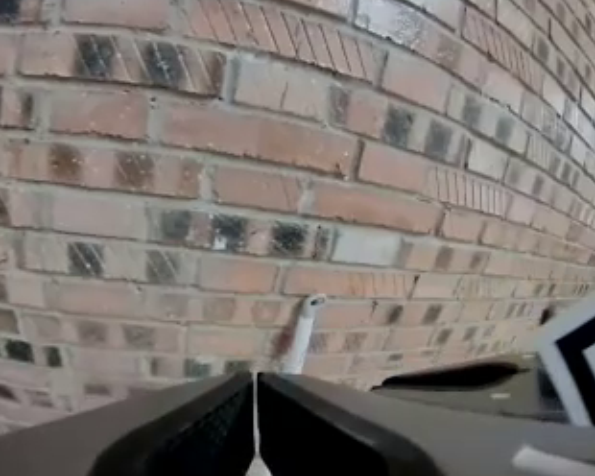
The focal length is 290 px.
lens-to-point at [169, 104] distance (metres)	0.273
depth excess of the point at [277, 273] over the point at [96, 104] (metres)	0.156
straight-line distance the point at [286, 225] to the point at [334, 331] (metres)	0.221
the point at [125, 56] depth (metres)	0.237
